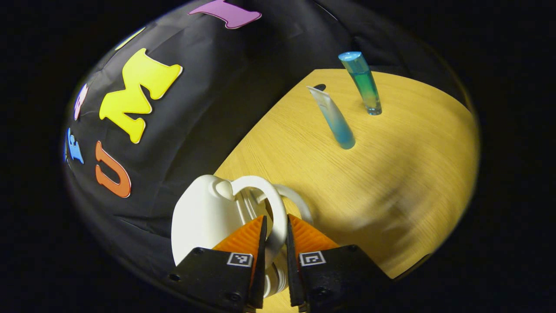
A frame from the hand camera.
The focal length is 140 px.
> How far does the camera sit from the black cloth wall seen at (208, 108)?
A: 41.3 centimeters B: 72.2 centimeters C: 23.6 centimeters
A
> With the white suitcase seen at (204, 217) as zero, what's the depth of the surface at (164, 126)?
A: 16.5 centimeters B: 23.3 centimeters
B
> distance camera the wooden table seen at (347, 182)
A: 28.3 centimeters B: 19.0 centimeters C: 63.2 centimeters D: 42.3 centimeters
B
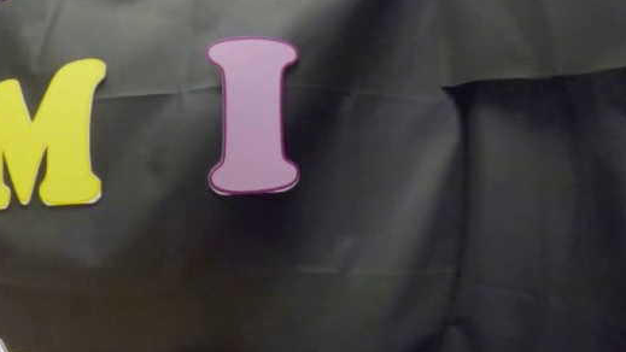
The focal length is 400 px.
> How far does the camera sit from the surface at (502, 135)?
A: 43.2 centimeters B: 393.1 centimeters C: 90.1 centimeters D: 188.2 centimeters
C
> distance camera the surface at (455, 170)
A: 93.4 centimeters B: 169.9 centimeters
A
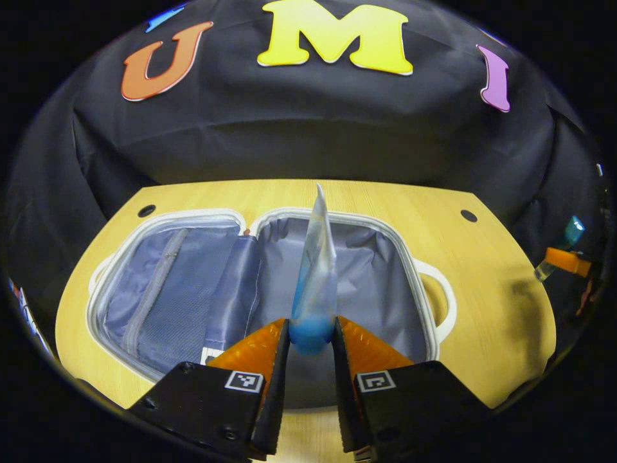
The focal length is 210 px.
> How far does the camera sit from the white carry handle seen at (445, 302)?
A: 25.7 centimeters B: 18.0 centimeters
A
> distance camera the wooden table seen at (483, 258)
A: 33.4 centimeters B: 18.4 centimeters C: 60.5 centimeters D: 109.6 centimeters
A
